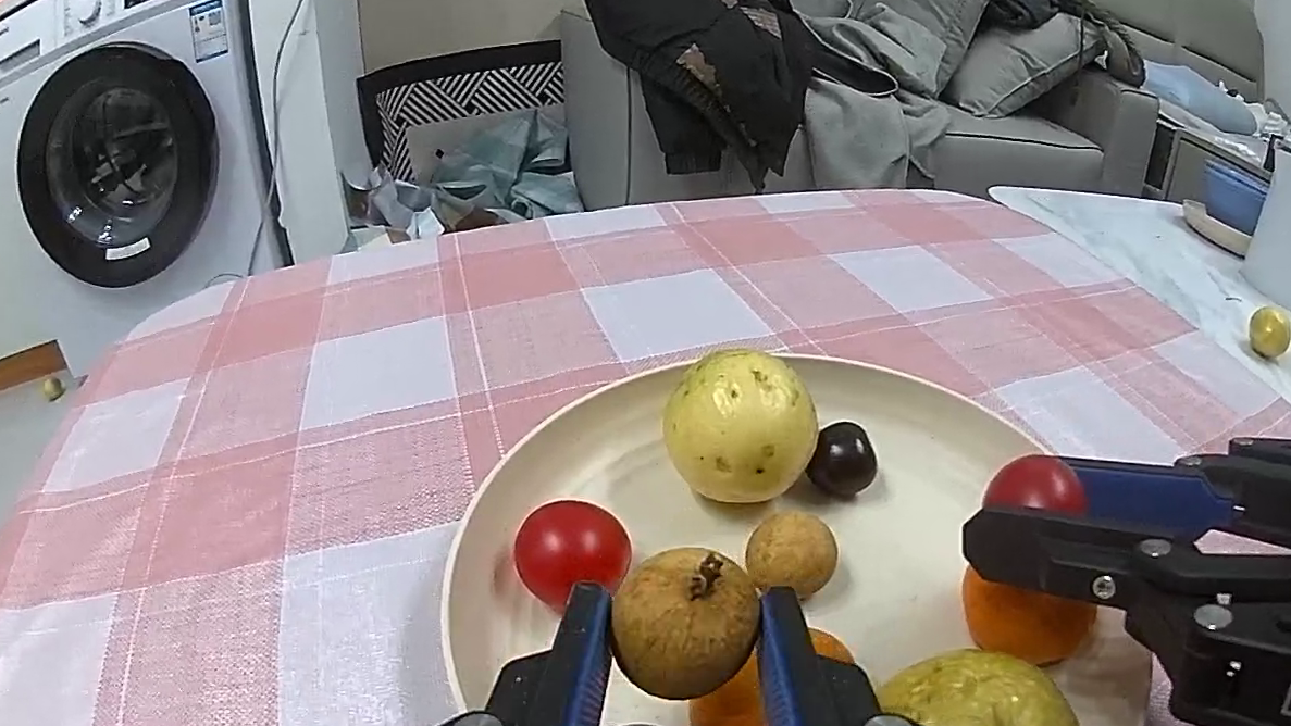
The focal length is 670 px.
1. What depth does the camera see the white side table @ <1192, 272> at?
67.7 cm
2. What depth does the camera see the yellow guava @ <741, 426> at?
19.0 cm
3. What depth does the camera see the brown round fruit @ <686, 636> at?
10.6 cm
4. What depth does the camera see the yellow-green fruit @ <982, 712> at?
11.0 cm
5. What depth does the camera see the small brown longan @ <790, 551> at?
17.5 cm
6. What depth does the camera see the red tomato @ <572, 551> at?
17.1 cm
